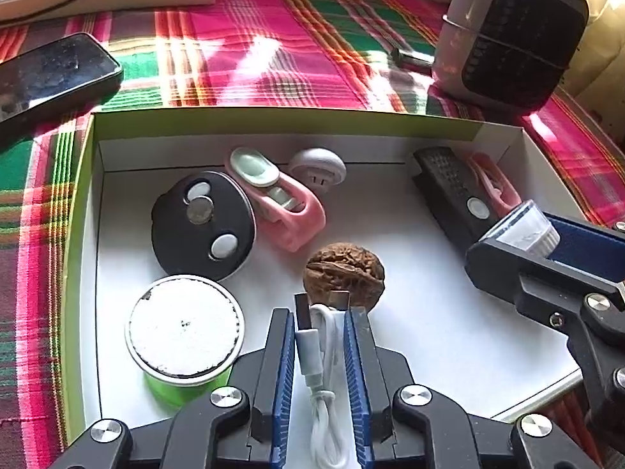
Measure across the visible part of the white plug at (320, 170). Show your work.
Real size ≈ 2.3 cm
Edges: (296, 154), (340, 183)
Apparent size = sqrt((340 - 296)^2 + (183 - 154)^2) = 53 px
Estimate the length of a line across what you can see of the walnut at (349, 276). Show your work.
Real size ≈ 3.0 cm
Edges: (304, 271), (384, 280)
Apparent size = sqrt((384 - 304)^2 + (280 - 271)^2) = 81 px
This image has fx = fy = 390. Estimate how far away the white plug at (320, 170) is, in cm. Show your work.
Distance from the camera = focal length * real size / apparent size = 390 * 2.3 / 53 = 16.9 cm
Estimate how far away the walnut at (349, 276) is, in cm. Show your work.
Distance from the camera = focal length * real size / apparent size = 390 * 3.0 / 81 = 14.4 cm
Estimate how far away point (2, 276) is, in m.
0.12
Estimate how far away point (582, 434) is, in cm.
14.1
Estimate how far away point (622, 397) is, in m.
0.06
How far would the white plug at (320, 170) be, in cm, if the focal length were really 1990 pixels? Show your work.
Distance from the camera = focal length * real size / apparent size = 1990 * 2.3 / 53 = 86.4 cm
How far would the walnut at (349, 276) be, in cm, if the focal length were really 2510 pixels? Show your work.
Distance from the camera = focal length * real size / apparent size = 2510 * 3.0 / 81 = 93.0 cm
